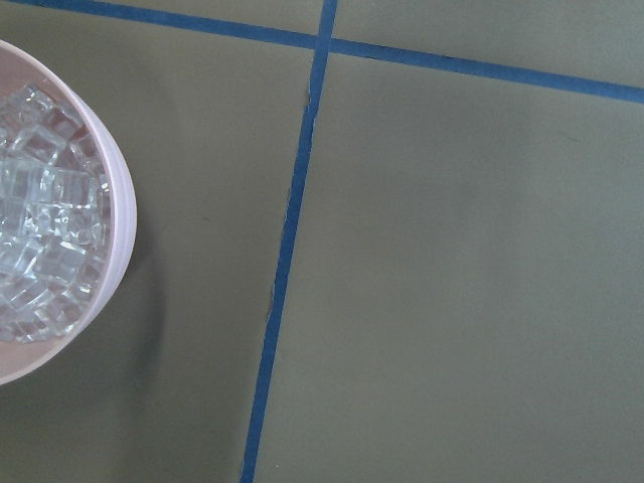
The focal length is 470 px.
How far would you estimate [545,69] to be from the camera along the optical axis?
328 mm

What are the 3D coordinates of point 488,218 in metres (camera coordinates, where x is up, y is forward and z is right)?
(0.015, 0.335, 0.119)

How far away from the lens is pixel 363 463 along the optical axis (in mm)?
347

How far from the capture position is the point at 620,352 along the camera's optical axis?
13.19 inches

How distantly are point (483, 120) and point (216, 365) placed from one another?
0.869 ft

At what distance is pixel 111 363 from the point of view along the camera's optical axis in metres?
0.35

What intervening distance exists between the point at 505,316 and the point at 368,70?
203 millimetres

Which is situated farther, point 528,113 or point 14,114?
point 528,113

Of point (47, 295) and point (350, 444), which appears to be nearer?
point (47, 295)

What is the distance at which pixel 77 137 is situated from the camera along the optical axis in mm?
301

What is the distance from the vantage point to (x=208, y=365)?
349 millimetres

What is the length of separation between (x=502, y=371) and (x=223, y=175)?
0.25 meters

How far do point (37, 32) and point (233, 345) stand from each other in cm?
27.4

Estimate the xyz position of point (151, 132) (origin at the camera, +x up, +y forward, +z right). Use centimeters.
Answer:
(7.9, 34.2, -12.6)

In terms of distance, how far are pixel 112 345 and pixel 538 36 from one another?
38.4cm

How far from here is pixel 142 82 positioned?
341 millimetres

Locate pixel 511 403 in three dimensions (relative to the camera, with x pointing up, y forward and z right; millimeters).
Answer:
(-119, 340, 138)

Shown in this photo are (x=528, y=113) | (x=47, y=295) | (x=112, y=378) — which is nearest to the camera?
(x=47, y=295)

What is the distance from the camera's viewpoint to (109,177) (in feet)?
0.83

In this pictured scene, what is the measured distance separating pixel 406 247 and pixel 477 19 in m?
0.17

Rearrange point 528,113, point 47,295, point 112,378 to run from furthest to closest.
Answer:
1. point 112,378
2. point 528,113
3. point 47,295

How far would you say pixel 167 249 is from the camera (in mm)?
346

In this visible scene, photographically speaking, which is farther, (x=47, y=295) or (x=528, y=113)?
(x=528, y=113)
